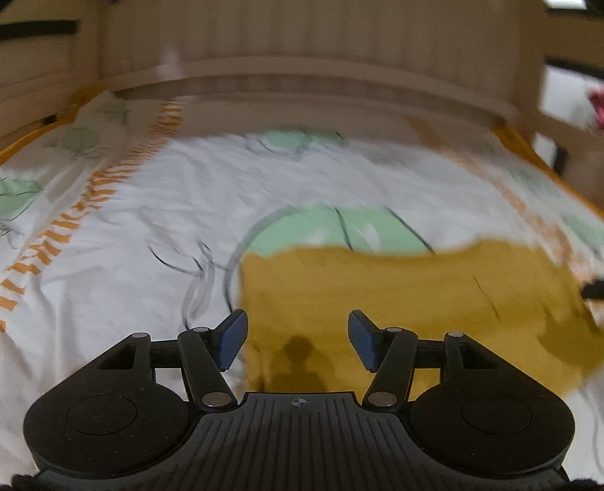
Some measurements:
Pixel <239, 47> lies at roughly 77.5 cm from the camera.
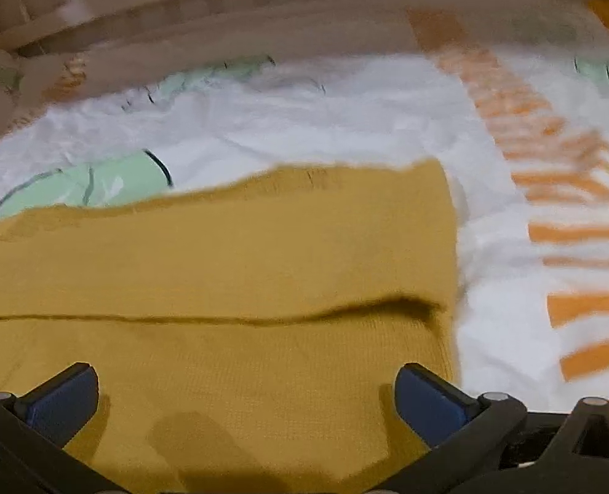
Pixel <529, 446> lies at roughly 8.0 cm from the camera.
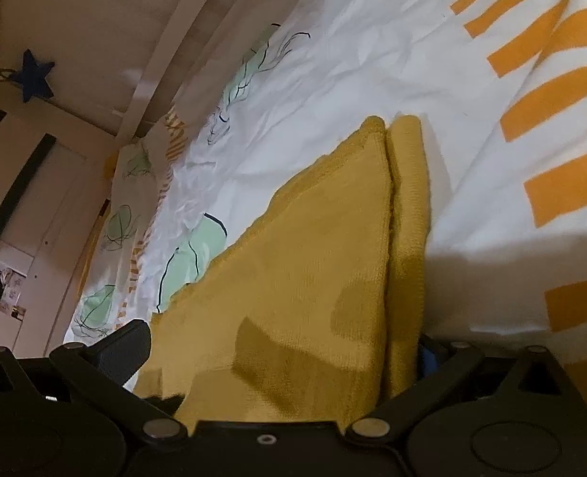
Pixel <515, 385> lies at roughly 6.2 cm from the camera.
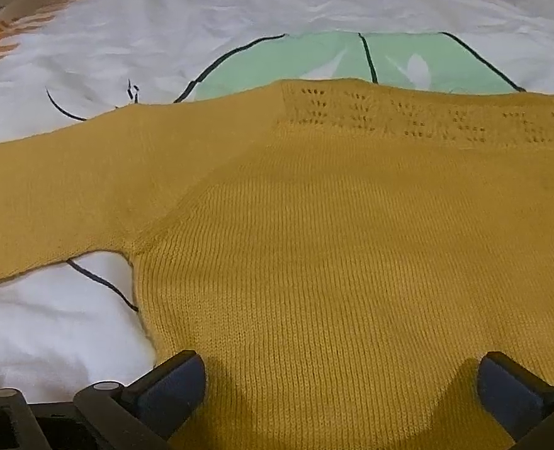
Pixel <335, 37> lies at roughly 32.4 cm from the camera.
